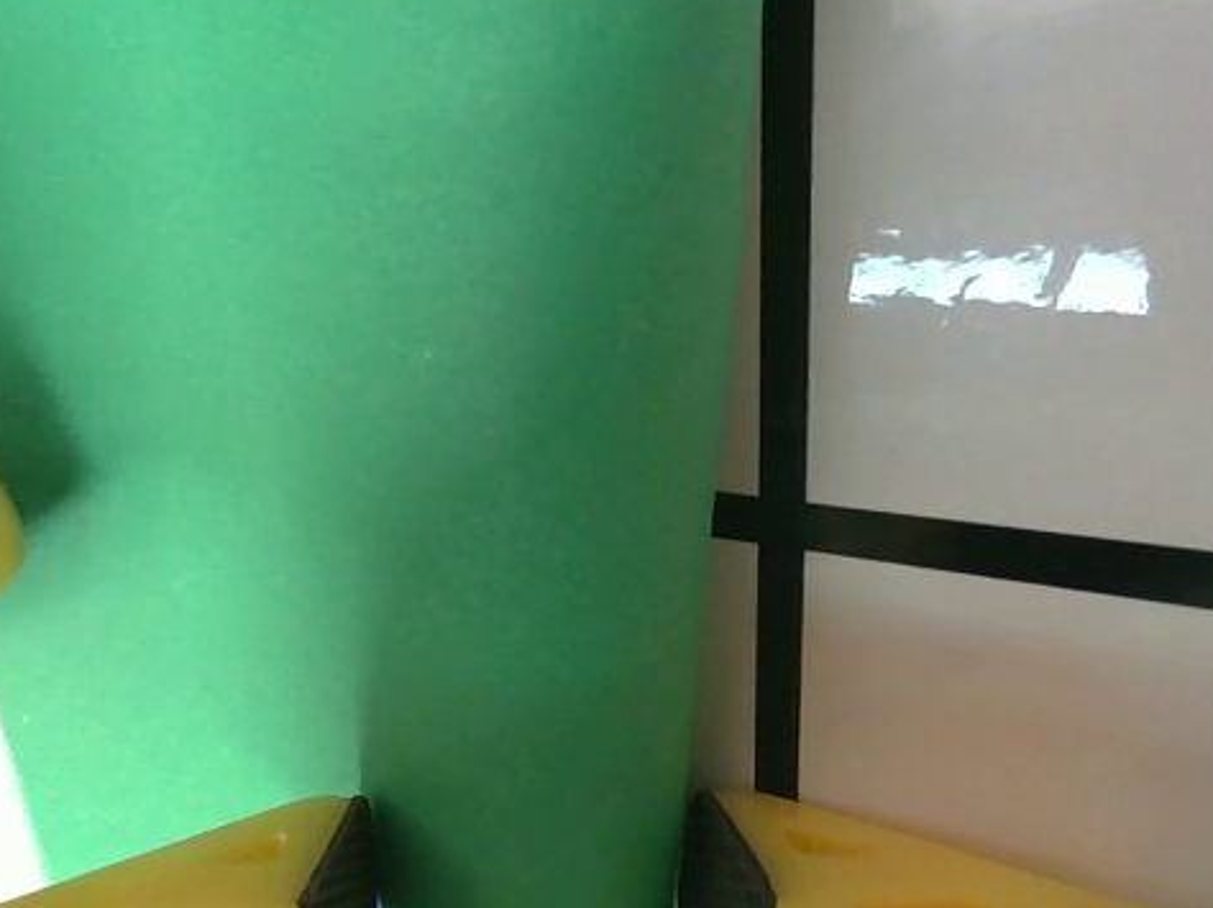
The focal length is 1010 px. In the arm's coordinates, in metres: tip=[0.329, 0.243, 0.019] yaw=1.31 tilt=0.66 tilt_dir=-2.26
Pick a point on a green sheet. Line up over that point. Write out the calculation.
Green sheet: at (305, 180)
Going straight down, the gripper lands at: (536, 843)
Gap right in the picture: about -0.019 m
Gap up in the picture: about 0.060 m
Picture right, in the arm's axes = (cos(yaw), sin(yaw)) = (cos(1.31), sin(1.31)) = (0.258, 0.966)
Picture up, in the arm's axes = (-sin(yaw), cos(yaw)) = (-0.966, 0.258)
Move = gap right * picture right + gap up * picture up = -0.019 * (0.258, 0.966) + 0.060 * (-0.966, 0.258) = (-0.063, -0.003) m
Target = tip + move = (0.329, 0.243) + (-0.063, -0.003) = (0.266, 0.240) m
Length of the move = sqrt((-0.063)^2 + (-0.003)^2) = 0.063 m
Already lined up (within 0.02 m)? 0.063 >= 0.02, so no
